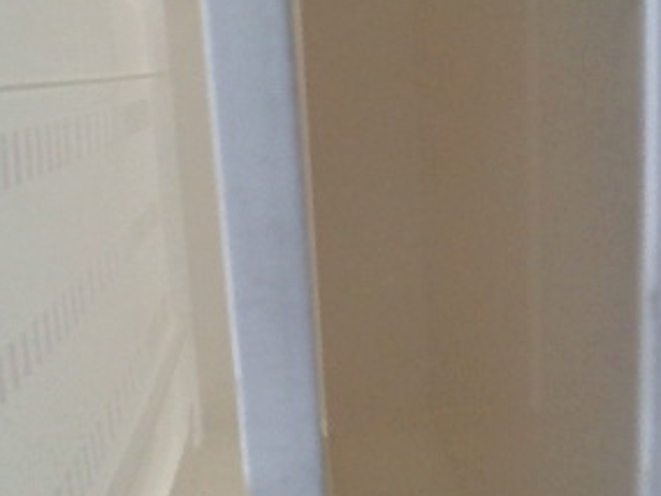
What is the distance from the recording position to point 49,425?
0.845ft

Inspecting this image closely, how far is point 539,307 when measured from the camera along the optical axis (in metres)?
0.242

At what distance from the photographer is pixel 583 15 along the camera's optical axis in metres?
0.182

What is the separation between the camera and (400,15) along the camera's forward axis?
433 mm

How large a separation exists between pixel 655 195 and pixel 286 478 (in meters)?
0.073

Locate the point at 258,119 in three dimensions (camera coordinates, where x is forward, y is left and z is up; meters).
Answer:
(0.130, 0.010, 0.018)

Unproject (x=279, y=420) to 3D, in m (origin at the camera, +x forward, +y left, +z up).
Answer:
(0.139, 0.007, -0.026)

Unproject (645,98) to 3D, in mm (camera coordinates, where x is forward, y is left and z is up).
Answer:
(137, -50, 24)

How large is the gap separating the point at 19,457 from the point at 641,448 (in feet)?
0.504

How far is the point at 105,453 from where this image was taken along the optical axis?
1.031 ft

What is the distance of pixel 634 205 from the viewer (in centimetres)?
15.5

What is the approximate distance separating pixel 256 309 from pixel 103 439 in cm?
19.6

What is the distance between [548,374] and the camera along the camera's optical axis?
23.9 centimetres

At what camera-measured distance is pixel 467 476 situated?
399 mm

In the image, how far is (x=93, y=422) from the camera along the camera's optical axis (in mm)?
301
